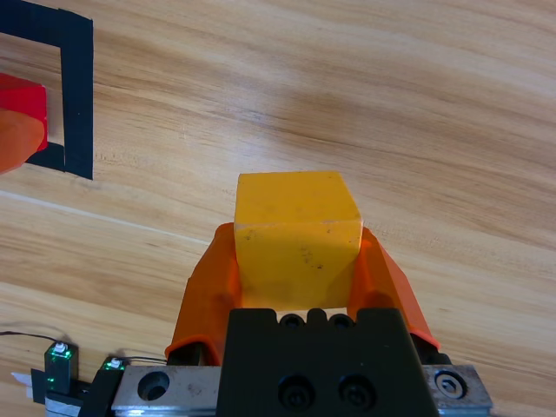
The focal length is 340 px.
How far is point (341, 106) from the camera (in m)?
0.21
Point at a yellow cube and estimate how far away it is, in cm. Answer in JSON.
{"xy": [298, 225], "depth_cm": 11.7}
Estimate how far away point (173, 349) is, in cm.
9.0
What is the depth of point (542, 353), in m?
0.29
